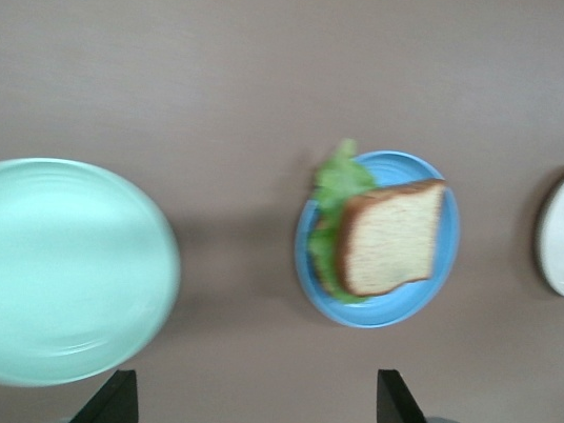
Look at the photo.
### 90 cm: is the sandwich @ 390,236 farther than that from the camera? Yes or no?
No

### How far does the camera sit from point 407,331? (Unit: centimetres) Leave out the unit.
50.9

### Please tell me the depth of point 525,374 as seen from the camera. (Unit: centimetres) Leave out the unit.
59.5

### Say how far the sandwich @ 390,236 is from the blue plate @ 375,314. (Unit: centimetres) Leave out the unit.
11.5

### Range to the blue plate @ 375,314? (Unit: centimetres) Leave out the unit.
47.2

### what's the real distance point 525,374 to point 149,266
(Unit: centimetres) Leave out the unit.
56.6

